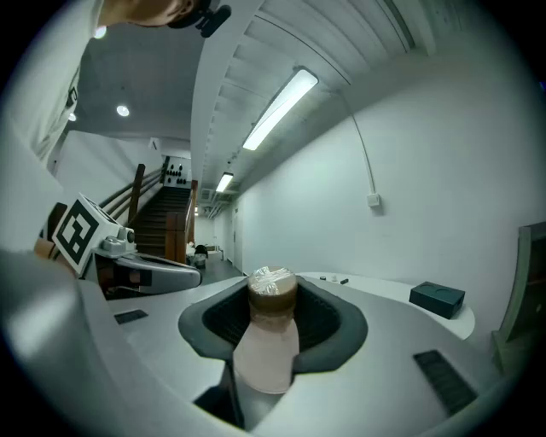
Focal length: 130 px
Where along the depth axis is the spot at pixel <212, 276>, counting from the camera (metres)? 2.91 metres
The spot at pixel <281, 235> is how far from the camera (metres)? 1.84 metres
Camera distance of the spot at pixel <199, 154> (metres)? 1.82 metres
Between the spot at pixel <279, 212> and the spot at pixel <310, 227>, which is nearer the lens? the spot at pixel <310, 227>
